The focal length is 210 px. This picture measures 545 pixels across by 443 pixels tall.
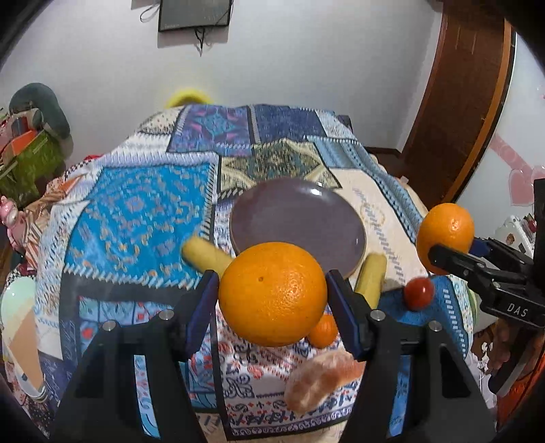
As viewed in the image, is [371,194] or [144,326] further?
[371,194]

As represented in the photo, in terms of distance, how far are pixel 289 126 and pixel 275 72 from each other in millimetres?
896

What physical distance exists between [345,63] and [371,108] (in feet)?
1.701

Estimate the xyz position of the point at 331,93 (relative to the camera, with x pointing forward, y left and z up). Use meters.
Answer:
(1.320, -0.438, 0.944)

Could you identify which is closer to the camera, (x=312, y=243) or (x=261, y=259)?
(x=261, y=259)

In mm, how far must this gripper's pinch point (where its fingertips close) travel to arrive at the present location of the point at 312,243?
167

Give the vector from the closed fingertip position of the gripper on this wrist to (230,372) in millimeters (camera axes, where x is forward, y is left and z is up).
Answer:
(31, 41, -114)

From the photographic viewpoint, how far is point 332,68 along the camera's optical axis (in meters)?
1.167

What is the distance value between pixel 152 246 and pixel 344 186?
0.354m

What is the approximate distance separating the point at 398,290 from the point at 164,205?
37.1 cm

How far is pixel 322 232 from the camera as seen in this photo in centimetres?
30.2

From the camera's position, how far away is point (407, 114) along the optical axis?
1.655 m

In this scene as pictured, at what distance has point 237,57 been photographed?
962 millimetres

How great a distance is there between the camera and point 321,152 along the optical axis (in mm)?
489

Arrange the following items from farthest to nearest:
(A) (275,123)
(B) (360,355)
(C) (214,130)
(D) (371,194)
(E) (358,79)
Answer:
(E) (358,79) > (A) (275,123) > (C) (214,130) > (D) (371,194) > (B) (360,355)

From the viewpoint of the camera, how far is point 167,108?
3.386 feet

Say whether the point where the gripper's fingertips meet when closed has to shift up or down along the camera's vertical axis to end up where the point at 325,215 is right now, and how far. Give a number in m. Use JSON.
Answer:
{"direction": "up", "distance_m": 0.042}

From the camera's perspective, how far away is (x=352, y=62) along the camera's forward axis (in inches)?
45.26

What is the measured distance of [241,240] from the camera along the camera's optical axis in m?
0.263

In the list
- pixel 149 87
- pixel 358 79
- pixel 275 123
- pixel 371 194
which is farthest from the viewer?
pixel 358 79

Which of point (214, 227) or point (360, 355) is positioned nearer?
point (360, 355)

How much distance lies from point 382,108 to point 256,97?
1177mm

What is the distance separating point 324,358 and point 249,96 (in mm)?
1395

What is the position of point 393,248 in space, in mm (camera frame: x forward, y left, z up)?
(304, -198, -48)

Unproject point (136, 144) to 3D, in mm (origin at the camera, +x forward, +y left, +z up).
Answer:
(380, 312, 169)

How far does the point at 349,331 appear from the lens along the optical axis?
0.239 feet

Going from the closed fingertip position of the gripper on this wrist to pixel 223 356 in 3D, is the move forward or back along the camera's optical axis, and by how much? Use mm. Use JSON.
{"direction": "forward", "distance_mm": 42}
